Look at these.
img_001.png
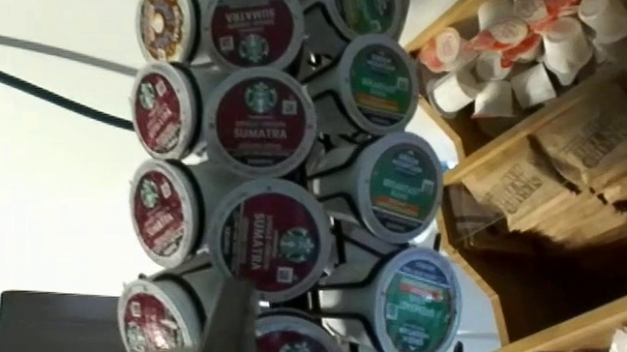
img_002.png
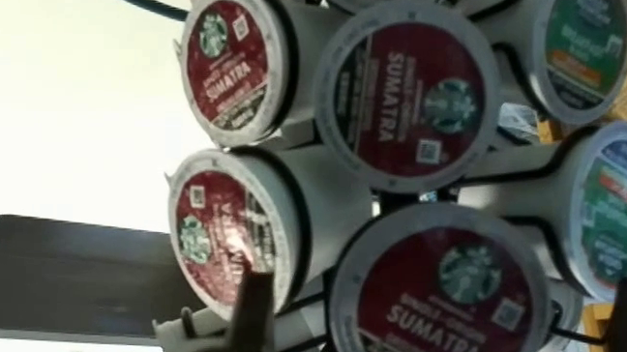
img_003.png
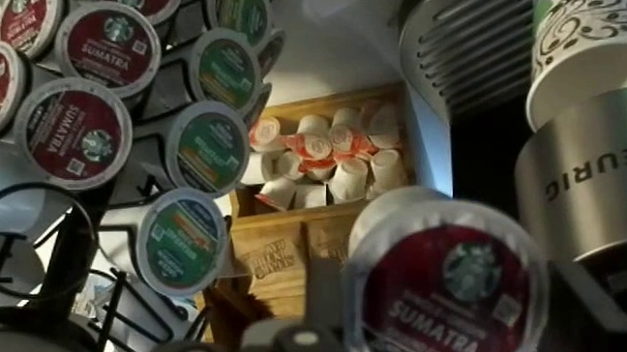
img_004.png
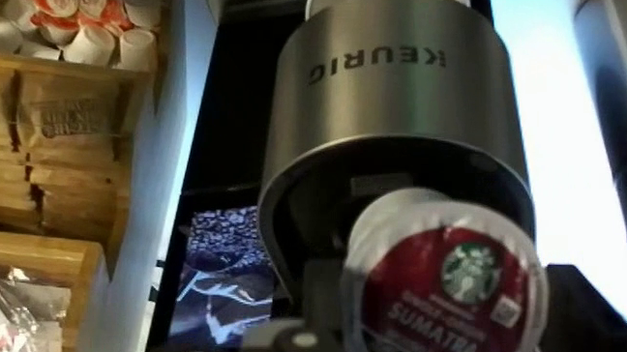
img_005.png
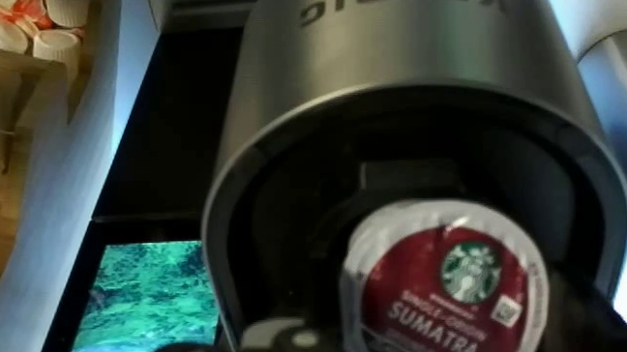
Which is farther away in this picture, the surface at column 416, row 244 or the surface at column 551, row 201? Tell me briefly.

My answer is the surface at column 551, row 201.

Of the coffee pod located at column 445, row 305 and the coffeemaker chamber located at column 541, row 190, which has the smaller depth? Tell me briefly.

It looks like the coffee pod is nearer.

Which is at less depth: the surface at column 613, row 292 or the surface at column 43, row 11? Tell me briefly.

Closer: the surface at column 613, row 292

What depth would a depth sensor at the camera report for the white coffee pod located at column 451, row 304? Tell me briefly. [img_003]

15.3 cm.

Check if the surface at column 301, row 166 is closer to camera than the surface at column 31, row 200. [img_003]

No.

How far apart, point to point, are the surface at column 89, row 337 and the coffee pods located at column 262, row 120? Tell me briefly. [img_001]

It's about 88.0 cm.

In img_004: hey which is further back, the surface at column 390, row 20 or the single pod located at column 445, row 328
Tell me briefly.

The surface at column 390, row 20, I'd say.

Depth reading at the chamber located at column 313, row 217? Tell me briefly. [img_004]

About 30.7 cm from the camera.

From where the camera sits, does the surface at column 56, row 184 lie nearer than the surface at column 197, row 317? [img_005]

No.

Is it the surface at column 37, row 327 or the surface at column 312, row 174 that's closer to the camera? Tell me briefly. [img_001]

The closer one is the surface at column 312, row 174.

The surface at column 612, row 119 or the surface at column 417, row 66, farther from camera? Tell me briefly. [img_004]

The surface at column 612, row 119, by depth.

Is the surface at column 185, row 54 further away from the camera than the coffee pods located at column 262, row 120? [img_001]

Yes.

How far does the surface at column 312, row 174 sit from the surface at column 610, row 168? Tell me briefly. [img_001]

Best guess: 20.6 cm.

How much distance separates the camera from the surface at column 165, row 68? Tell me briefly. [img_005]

Estimated at 39.7 cm.

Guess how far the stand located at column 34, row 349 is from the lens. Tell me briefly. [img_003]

It's roughly 30.9 cm from the lens.

